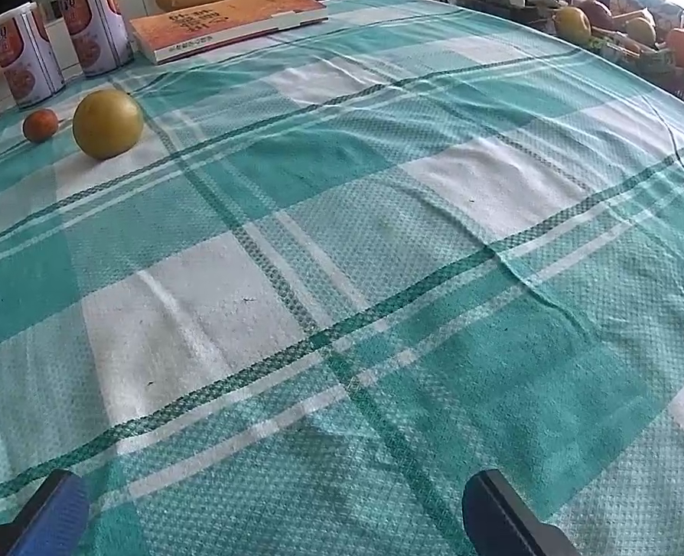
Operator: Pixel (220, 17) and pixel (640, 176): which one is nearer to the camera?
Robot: pixel (640, 176)
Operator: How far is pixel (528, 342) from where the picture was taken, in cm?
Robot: 16.0
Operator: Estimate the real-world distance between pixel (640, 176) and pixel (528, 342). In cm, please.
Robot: 17.0
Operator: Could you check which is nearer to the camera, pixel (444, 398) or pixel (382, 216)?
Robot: pixel (444, 398)
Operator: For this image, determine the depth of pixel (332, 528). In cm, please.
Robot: 11.6
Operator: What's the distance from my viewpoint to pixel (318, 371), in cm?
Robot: 15.6
